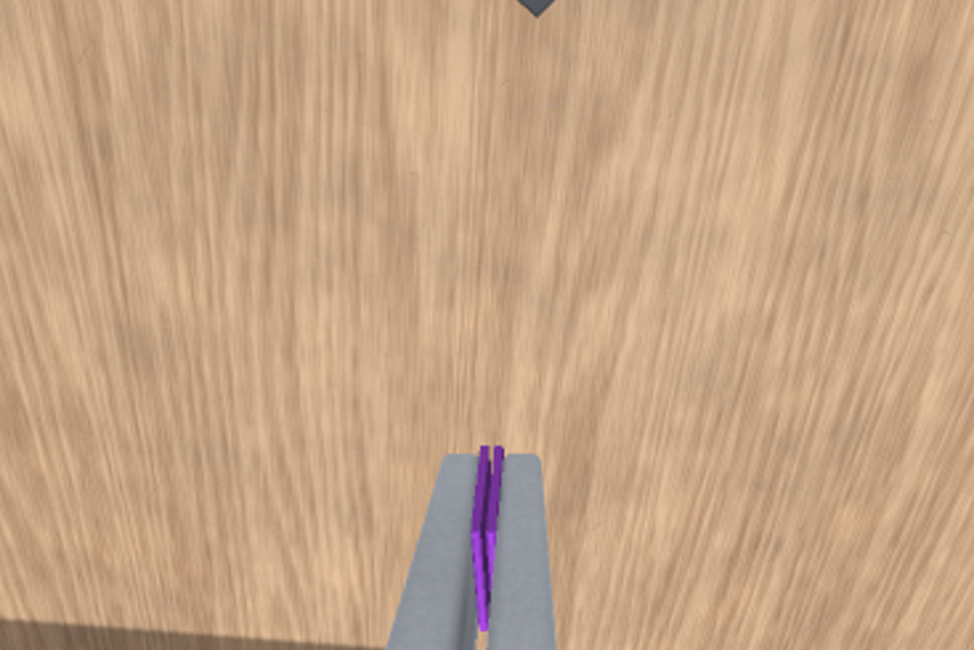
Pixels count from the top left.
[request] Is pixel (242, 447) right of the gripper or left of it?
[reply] Left
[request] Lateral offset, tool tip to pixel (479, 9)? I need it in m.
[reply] 0.028 m left
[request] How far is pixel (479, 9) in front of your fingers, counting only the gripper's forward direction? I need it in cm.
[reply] 31.1 cm
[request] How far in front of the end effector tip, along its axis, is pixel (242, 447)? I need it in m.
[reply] 0.309 m
